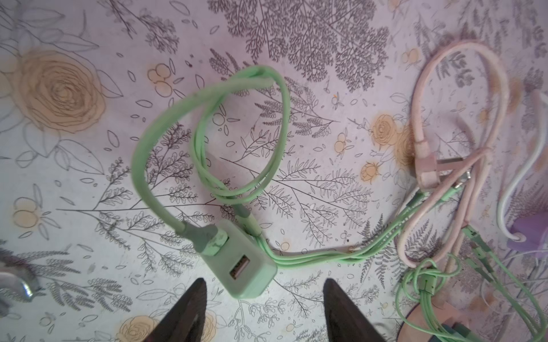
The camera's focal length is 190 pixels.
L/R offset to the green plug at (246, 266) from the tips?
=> Left by 0.4 inches.
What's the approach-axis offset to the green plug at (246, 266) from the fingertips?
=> 0.7 inches.
